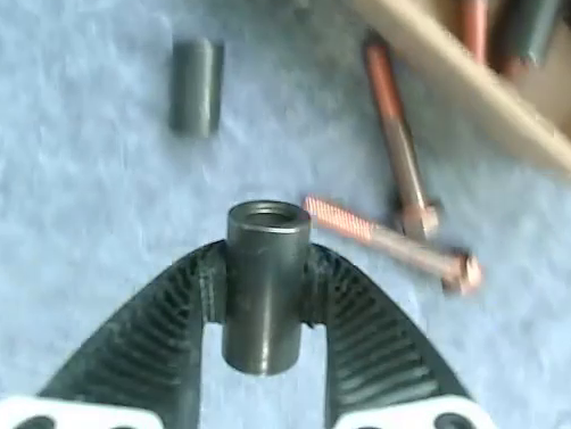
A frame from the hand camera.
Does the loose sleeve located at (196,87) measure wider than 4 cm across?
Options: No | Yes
No
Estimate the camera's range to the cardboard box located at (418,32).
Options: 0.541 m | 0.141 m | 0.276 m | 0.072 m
0.141 m
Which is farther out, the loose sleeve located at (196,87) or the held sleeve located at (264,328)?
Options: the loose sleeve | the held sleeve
the loose sleeve
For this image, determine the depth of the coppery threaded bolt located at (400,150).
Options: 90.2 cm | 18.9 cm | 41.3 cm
18.9 cm
